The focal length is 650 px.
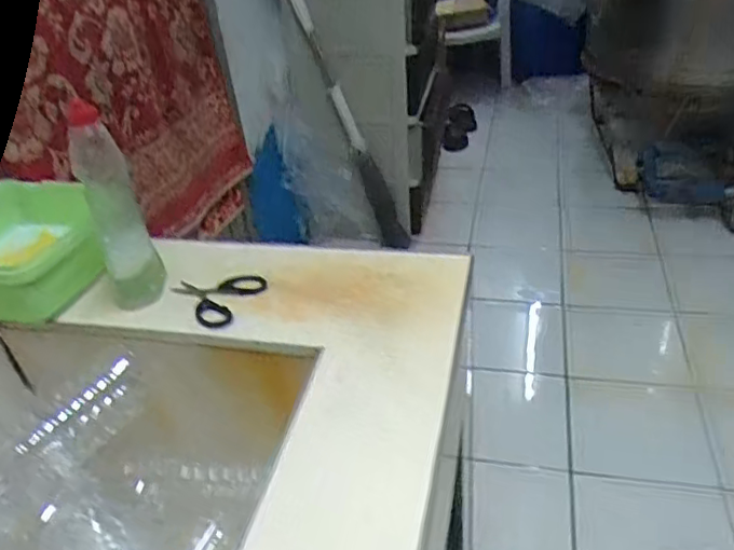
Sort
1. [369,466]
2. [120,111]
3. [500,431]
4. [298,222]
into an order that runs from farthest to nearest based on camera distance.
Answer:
1. [298,222]
2. [500,431]
3. [120,111]
4. [369,466]

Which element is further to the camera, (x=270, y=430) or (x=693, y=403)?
(x=693, y=403)

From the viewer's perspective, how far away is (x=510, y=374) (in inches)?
77.35

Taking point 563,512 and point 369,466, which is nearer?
point 369,466

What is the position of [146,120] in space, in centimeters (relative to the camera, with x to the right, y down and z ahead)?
(-48.9, -34.3, 144.2)

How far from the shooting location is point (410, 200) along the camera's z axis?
2.620 metres

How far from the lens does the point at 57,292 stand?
685 mm

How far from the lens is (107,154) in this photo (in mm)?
671

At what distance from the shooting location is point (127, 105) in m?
1.383

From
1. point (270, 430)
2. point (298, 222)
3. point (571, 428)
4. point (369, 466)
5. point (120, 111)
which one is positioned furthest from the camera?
point (298, 222)

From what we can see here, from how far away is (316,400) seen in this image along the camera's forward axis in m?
0.616

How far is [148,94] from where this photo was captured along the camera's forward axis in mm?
1446

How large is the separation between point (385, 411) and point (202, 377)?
210 mm

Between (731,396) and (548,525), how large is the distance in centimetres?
60.0

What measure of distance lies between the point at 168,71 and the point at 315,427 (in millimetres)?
1199

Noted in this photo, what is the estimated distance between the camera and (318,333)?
2.146 feet

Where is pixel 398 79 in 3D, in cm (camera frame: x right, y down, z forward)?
(11.1, -68.5, 227.6)

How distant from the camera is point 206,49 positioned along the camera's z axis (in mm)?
1768

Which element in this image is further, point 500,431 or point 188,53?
point 500,431

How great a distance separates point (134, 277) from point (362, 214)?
5.807ft

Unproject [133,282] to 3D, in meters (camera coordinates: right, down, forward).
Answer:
(-0.257, 0.008, 0.715)

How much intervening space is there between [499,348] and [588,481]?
1.645 ft

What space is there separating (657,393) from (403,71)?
1314mm
